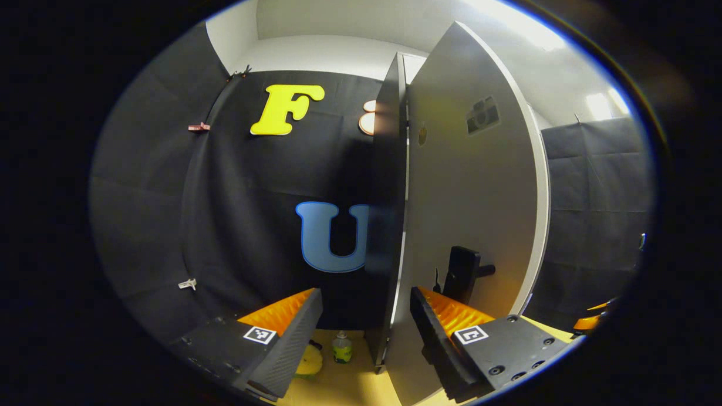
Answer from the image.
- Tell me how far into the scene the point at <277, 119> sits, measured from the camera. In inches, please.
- Depth: 25.8 in.
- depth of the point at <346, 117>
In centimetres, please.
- 72.1 cm.
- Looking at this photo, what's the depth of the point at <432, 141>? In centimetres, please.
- It's about 26.5 cm away.
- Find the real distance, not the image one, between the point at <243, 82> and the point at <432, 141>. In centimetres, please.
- I'd say 97.6 cm.
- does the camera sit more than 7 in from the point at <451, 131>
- yes
